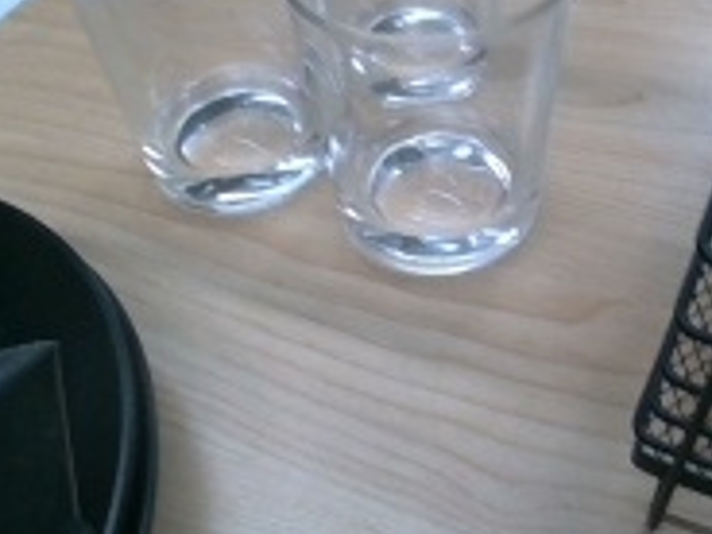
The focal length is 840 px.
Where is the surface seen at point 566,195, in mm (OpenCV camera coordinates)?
(69, -23, 271)

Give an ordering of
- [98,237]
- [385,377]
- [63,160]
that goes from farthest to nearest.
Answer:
[63,160] → [98,237] → [385,377]

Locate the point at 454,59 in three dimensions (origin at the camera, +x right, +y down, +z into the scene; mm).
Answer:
(23, -47, 193)

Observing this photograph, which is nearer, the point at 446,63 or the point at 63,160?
the point at 446,63

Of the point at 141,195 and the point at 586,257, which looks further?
the point at 141,195

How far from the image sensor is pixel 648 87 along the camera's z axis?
0.994ft

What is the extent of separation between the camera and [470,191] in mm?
228

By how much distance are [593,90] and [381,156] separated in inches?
4.74

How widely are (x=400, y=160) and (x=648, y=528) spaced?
11.0 cm

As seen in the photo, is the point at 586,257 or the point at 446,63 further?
the point at 586,257

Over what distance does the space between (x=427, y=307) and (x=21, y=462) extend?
17.8 cm

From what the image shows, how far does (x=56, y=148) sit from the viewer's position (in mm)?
314

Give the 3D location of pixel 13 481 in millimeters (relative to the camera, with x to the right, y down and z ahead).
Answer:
(-30, 19, 74)

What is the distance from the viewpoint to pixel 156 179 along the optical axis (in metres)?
0.30

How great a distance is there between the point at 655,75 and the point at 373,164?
0.461 ft

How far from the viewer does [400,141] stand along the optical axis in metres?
0.21

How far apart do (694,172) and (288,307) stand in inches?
5.49

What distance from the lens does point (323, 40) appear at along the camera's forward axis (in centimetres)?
20.2

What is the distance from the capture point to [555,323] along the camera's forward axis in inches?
9.32

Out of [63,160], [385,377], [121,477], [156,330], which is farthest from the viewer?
[63,160]

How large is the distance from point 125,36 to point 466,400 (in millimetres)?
132

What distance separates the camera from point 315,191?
28.5 cm

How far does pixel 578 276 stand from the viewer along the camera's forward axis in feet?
0.81
